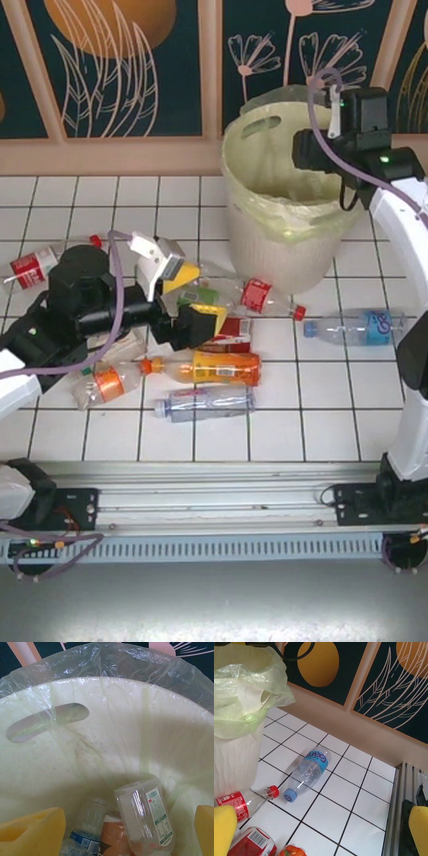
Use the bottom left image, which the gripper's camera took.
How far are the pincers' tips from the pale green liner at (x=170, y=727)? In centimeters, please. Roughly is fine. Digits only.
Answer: 10
